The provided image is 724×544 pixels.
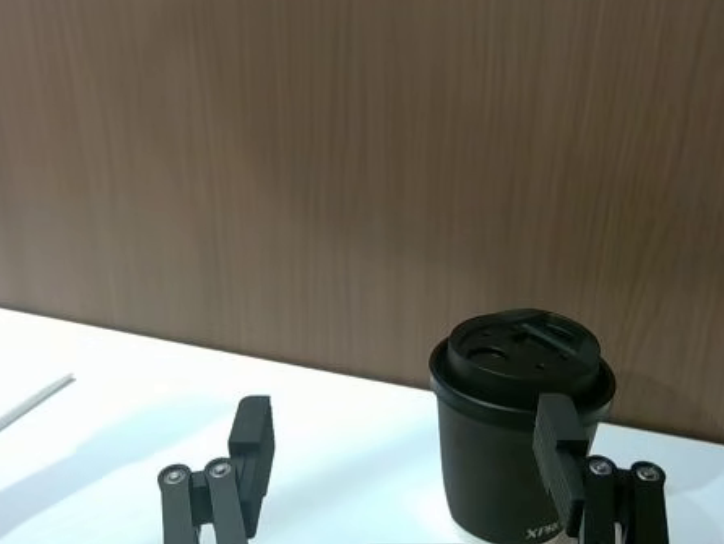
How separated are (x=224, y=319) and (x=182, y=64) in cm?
19.8

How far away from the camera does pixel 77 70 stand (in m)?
0.478

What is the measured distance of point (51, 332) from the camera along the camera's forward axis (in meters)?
0.554

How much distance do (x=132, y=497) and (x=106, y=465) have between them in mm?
38

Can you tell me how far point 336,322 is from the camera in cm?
48.3

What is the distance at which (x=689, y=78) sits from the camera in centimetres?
35.0

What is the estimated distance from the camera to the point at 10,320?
573 millimetres

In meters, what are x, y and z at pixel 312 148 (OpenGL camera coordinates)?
(-0.034, 0.085, -0.439)

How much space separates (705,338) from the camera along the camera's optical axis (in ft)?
1.307

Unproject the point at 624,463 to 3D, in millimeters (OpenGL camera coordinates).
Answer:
(164, -120, -396)

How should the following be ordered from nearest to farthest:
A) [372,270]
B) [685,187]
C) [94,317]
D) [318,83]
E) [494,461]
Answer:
[494,461] < [685,187] < [318,83] < [372,270] < [94,317]

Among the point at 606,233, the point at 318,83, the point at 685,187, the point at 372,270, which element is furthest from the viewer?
the point at 372,270

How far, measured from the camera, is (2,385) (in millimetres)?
472

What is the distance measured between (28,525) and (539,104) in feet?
1.228

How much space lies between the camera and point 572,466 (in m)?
0.152

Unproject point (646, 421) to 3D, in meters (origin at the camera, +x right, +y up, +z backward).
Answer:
(0.194, -0.102, -0.431)

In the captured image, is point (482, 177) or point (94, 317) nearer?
point (482, 177)

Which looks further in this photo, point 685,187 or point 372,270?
point 372,270

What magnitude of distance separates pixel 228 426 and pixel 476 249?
0.205 meters

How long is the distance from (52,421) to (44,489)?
7.1 centimetres

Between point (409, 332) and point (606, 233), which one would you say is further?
point (409, 332)

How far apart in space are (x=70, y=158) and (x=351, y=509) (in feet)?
1.160

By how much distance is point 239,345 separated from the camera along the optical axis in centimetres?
52.2
